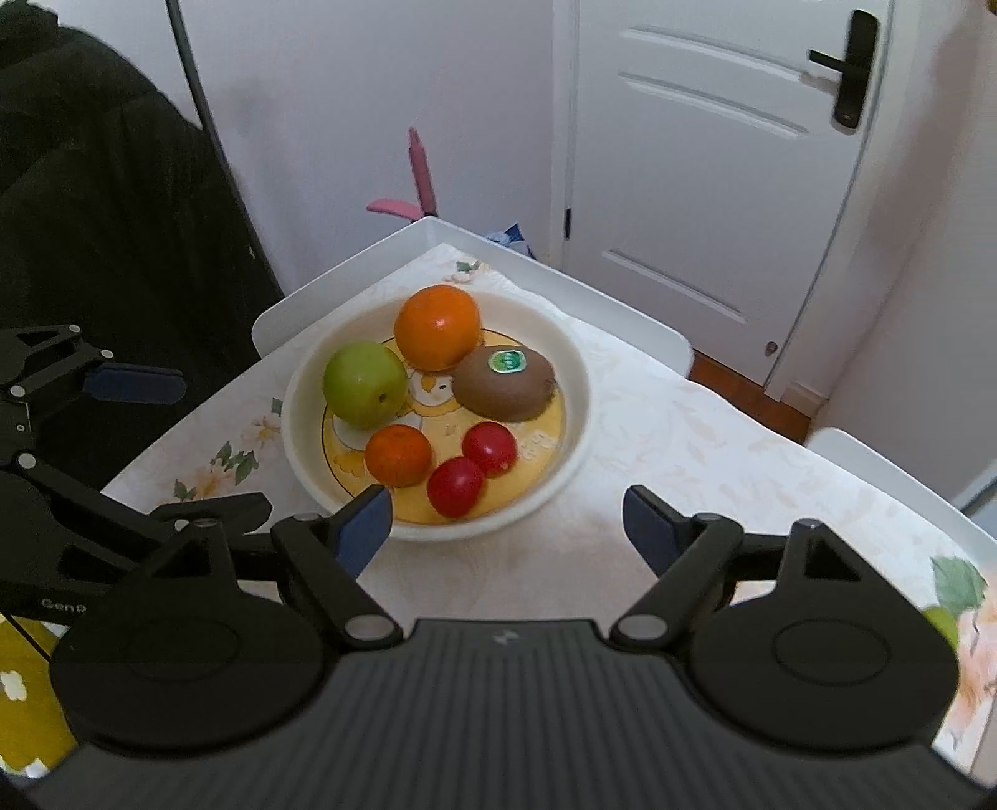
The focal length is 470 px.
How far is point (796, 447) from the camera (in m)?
0.275
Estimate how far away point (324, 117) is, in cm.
69.4
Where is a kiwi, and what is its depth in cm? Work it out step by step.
Pixel: (503, 384)
Endpoints: (452, 383), (555, 383)
Size in pixels = 555 - 452 = 103 px
Real size ≈ 6.5 cm
Distance = focal length · real size / size in pixels = 470 · 6.5 / 103 = 29.7 cm
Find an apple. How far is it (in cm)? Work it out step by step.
Pixel: (365, 384)
Endpoints: (341, 418), (388, 348)
Size in pixels = √((388 - 341)² + (418 - 348)²) = 84 px
Real size ≈ 5.2 cm
Distance = focal length · real size / size in pixels = 470 · 5.2 / 84 = 29.1 cm
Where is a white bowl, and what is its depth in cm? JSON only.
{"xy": [510, 316], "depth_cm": 34.1}
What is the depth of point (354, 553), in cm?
10.6
